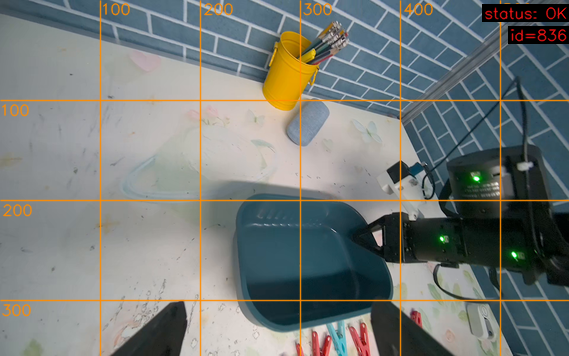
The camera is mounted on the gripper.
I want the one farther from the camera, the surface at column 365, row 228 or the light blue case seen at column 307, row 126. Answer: the light blue case seen at column 307, row 126
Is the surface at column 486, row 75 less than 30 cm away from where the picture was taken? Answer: nope
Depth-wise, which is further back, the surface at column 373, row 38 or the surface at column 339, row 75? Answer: the surface at column 339, row 75
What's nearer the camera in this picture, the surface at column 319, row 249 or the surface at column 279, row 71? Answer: the surface at column 319, row 249
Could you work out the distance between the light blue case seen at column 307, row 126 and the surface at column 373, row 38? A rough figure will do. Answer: approximately 29 cm
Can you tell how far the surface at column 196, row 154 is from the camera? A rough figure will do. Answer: approximately 35 cm
